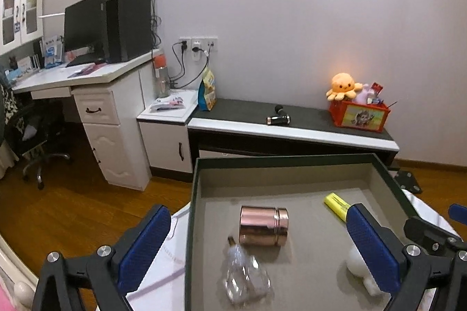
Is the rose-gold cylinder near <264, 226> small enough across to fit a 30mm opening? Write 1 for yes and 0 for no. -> 0
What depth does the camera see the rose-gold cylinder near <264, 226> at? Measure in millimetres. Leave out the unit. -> 209
